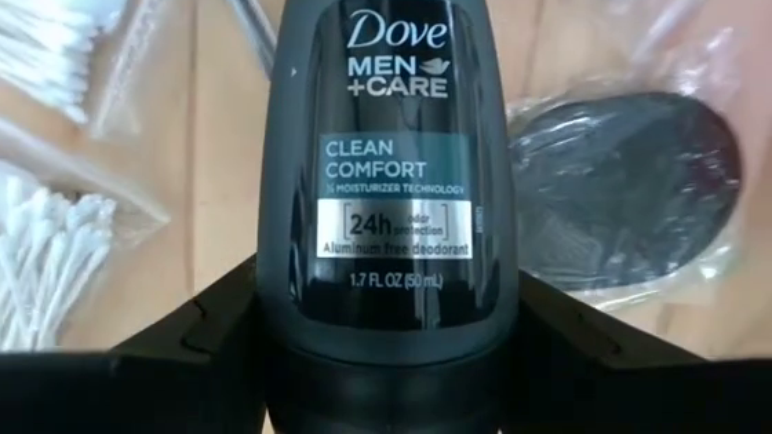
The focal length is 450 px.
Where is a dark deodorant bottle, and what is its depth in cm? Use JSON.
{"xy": [388, 270], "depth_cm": 6.4}
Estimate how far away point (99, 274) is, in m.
0.163
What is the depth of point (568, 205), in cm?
16.6
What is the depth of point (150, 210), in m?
0.172
